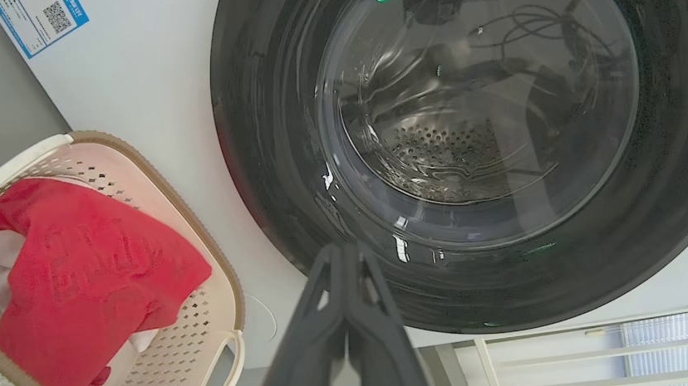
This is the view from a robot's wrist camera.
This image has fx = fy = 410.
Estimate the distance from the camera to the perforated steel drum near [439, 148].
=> Depth: 16in.
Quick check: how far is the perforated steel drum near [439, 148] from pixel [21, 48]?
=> Roughly 18in.
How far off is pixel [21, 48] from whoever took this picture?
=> Depth: 17in.
